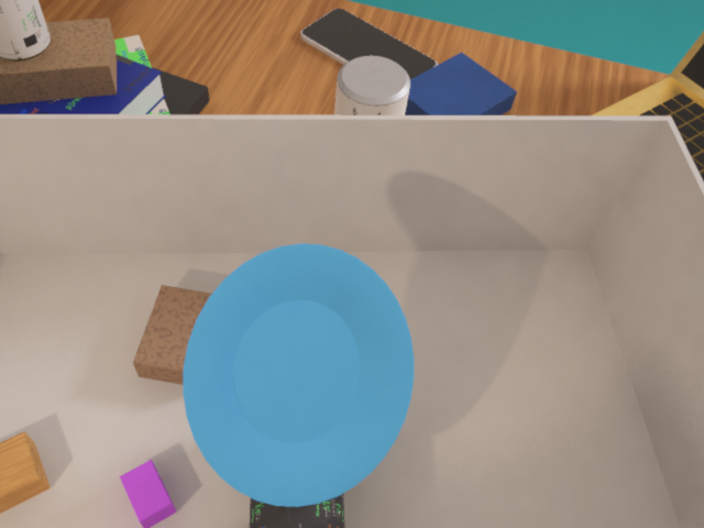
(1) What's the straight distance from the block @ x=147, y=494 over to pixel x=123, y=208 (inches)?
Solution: around 9.2 inches
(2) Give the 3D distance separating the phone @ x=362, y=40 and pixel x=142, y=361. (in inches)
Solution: around 19.2 inches
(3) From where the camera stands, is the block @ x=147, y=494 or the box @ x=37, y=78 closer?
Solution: the block
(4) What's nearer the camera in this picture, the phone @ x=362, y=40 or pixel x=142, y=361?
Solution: pixel x=142, y=361
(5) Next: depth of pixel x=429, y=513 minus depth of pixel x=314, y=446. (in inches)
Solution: around 2.7 inches
